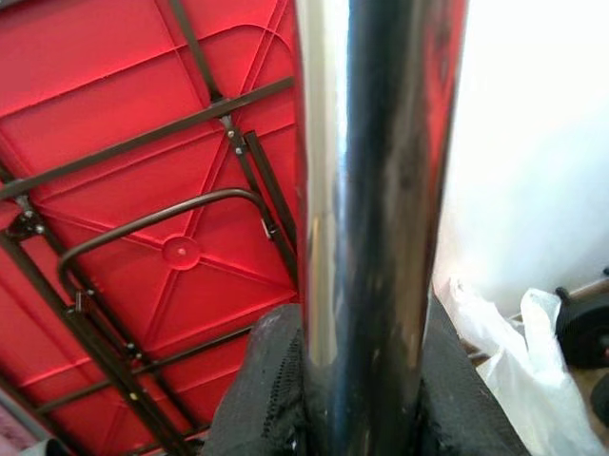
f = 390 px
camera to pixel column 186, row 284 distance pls roughly 70.3 cm
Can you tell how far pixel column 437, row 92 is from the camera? roughly 5.2 cm
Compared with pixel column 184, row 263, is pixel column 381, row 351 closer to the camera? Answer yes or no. yes
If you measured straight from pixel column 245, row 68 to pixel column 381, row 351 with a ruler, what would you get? roughly 57.4 cm
